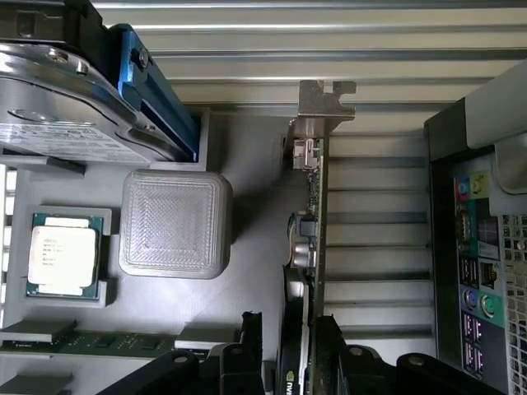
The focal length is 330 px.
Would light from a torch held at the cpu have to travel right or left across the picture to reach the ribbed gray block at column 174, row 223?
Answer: Right
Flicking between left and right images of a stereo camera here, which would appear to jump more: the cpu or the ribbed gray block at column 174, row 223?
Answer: The ribbed gray block
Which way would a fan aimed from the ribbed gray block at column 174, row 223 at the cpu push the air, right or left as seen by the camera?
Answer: Left
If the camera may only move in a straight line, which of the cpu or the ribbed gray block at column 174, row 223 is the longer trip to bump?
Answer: The cpu
